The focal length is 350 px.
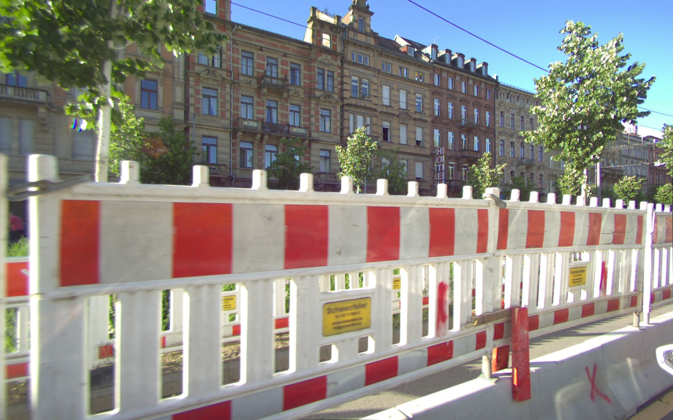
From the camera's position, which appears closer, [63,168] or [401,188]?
[63,168]

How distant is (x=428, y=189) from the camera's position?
131 feet

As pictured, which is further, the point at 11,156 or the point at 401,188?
the point at 401,188

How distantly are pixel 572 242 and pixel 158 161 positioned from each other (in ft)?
73.5

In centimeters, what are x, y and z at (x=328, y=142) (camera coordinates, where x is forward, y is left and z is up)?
(3315, 97, 647)

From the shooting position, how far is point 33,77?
10.5 feet

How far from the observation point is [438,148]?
38879 millimetres

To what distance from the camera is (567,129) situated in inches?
339

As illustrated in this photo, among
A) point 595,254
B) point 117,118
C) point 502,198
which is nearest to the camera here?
point 595,254

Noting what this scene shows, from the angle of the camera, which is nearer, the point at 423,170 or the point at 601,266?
the point at 601,266

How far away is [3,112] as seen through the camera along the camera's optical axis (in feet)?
71.5

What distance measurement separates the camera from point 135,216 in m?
25.4

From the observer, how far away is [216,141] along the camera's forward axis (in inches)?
1102

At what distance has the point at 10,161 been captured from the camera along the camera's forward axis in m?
21.9

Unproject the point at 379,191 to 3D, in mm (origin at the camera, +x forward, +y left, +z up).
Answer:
(30580, -3544, 1810)

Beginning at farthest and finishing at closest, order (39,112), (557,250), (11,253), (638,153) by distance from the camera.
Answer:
(638,153) → (39,112) → (11,253) → (557,250)

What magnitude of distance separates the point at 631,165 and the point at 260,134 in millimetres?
74595

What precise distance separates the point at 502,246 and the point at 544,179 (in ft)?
192

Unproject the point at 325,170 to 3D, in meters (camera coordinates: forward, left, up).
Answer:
(31.81, 1.23, 3.70)

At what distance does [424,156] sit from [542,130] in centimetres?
3111

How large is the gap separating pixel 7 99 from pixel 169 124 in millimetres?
9471

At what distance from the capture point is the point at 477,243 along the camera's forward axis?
2.02 m

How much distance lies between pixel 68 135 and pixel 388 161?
79.9 feet
